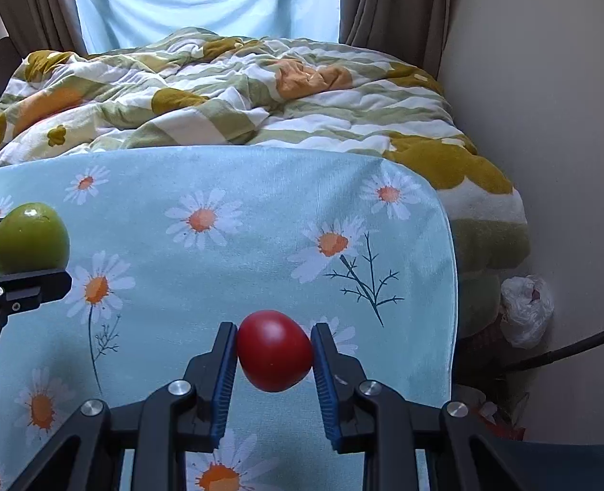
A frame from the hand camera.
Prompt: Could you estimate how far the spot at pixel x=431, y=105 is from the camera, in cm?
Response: About 64.4 cm.

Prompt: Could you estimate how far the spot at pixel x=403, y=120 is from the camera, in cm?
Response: About 60.7 cm.

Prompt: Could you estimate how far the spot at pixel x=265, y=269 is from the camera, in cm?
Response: About 19.5 cm.

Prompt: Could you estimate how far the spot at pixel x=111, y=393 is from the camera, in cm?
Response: About 13.6 cm.

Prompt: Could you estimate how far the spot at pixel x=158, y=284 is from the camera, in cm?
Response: About 18.2 cm.

